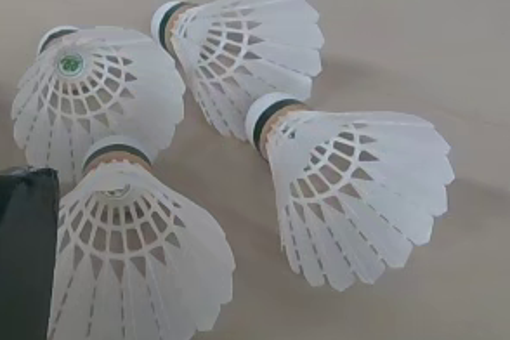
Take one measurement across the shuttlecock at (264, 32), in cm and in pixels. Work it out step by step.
Real size ≈ 5.8 cm
Endpoints: (187, 82), (308, 4)
Size in the image = √((308 − 187)² + (82 − 4)²) = 144 px
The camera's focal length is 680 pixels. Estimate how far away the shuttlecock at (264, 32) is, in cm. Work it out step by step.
Depth = focal length × real size ÷ size in the image = 680 × 5.8 ÷ 144 = 27.4 cm
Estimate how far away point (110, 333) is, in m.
0.20
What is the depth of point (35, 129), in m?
0.26
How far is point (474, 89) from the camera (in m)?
0.29
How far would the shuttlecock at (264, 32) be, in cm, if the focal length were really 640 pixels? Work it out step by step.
Depth = focal length × real size ÷ size in the image = 640 × 5.8 ÷ 144 = 25.8 cm
